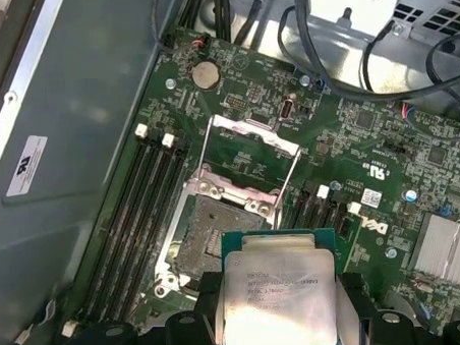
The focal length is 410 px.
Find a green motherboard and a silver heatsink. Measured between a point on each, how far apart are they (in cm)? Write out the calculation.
Green motherboard: pixel (369, 178), depth ≈ 29.6 cm
Silver heatsink: pixel (451, 248), depth ≈ 28.2 cm
Difference in the image plane ≈ 7.2 cm
Depth difference = 29.6 − 28.2 = 1.4 cm
Total distance = √(difference in the image plane² + depth difference²) = √(7.2² + 1.4²) = 7.3 cm
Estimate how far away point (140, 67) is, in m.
0.285
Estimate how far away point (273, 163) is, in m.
0.298
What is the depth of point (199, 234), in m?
0.293
